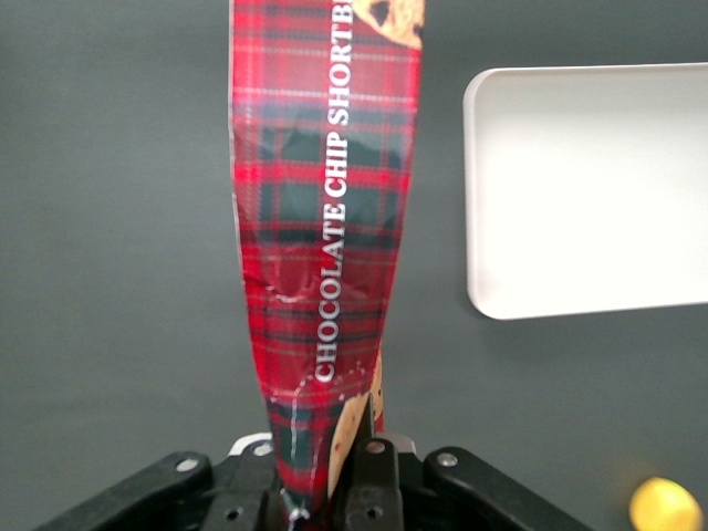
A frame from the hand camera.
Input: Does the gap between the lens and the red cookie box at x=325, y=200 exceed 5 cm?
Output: Yes
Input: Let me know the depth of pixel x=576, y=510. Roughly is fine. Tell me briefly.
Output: 49 cm, roughly.
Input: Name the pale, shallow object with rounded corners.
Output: A white tray
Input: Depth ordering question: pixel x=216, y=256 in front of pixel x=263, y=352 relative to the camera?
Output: No
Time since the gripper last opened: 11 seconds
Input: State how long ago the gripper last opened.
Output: 11 seconds
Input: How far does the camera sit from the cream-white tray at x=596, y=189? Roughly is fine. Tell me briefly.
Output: Around 44 cm.
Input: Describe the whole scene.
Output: A black gripper holds a red tartan package of chocolate chip shortbread above a plain grey surface. A white tray with rounded corners lies to the right, partly out of view. A small yellow object sits near the bottom right corner.
